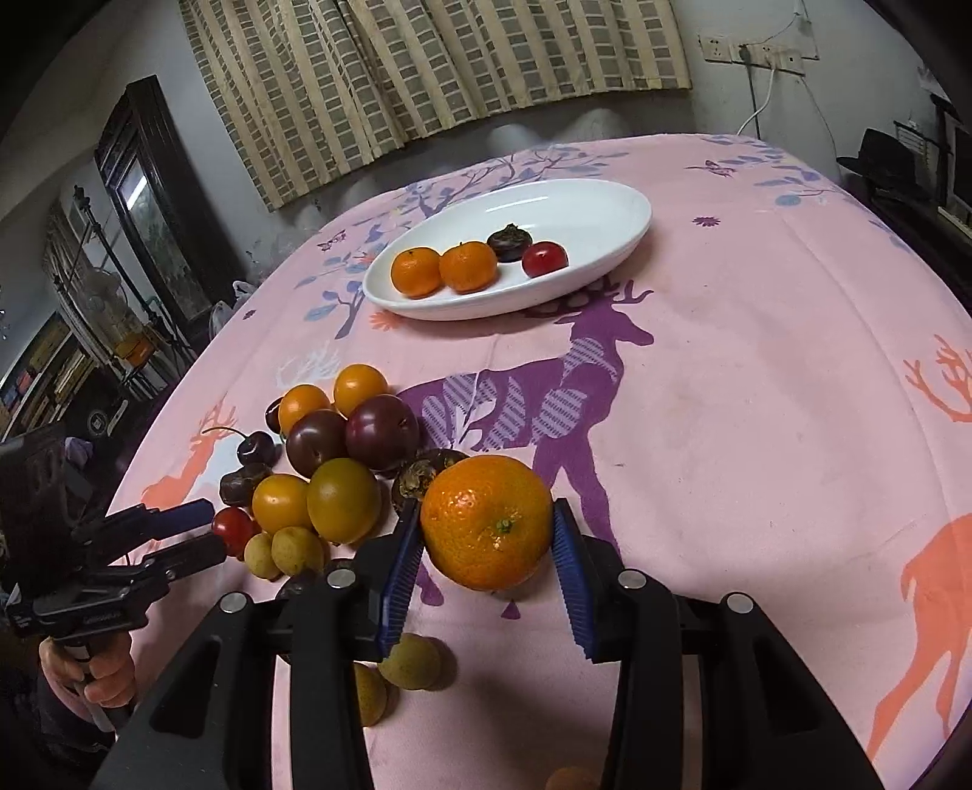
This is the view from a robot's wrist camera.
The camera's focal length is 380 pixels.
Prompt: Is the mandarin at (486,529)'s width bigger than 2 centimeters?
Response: Yes.

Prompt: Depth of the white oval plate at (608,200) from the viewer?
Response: About 29.9 centimeters.

